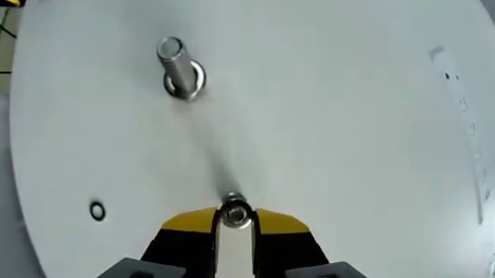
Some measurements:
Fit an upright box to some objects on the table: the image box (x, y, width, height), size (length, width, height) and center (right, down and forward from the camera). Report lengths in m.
1. metal bolt: [157, 37, 49, 64]; [0.033, 0.025, 0.067]; [-0.048, -0.048, 0.159] m

